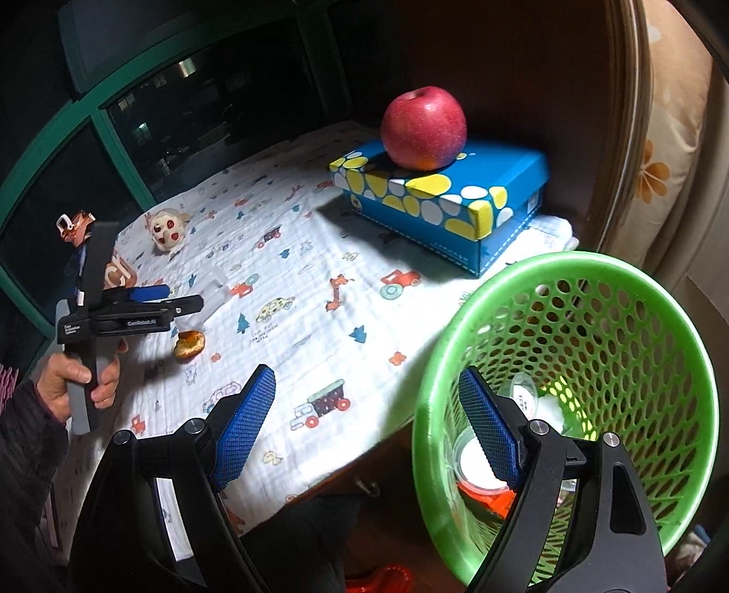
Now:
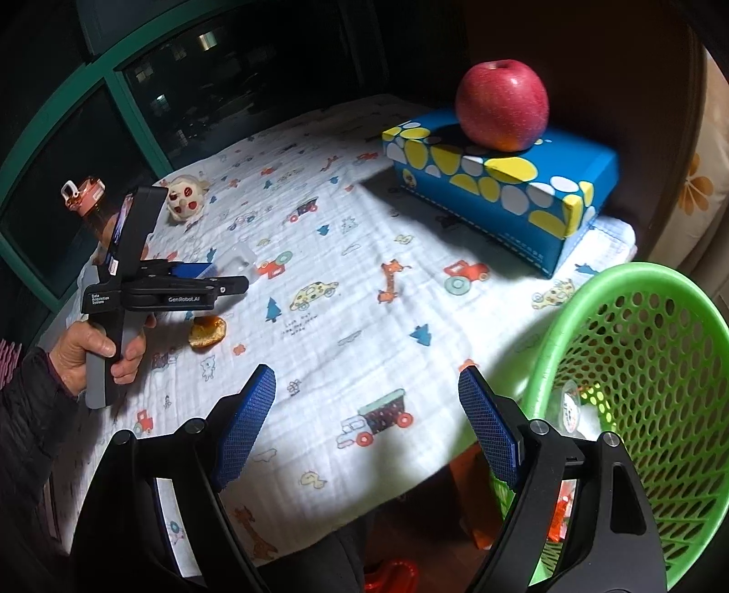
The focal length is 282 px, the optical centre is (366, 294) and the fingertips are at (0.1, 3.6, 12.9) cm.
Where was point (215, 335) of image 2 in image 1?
[196, 347]
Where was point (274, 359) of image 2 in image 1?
[243, 363]
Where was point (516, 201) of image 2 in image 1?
[433, 213]
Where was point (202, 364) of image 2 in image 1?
[185, 372]
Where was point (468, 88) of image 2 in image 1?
[387, 119]
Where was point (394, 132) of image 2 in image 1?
[339, 163]
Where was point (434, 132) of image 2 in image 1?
[371, 160]
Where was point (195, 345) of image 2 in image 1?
[179, 357]
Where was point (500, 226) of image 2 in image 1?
[428, 237]
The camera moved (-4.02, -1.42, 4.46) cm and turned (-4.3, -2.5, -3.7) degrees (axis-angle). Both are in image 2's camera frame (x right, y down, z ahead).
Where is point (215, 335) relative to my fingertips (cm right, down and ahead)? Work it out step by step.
Match in image 1: (196, 347)
Lens distortion: too large to triangulate
Depth ≈ 25.3 cm
Right of the camera ≈ -15.3 cm
Down from the camera ≈ 4.2 cm
From the fingertips = (right, down, depth) - fingertips = (-15.3, 4.2, 25.3) - (0.1, 3.6, 12.9) = (-15.4, 0.6, 12.4) cm
Between the fingers? no
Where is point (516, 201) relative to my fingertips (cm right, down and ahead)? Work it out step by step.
Match in image 1: (433, 213)
Lens distortion: too large to triangulate
Depth ≈ 18.4 cm
Right of the camera ≈ 11.4 cm
Down from the camera ≈ -7.0 cm
From the fingertips = (right, down, depth) - fingertips = (11.4, -7.0, 18.4) - (0.1, 3.6, 12.9) = (11.3, -10.6, 5.5) cm
Between the fingers? no
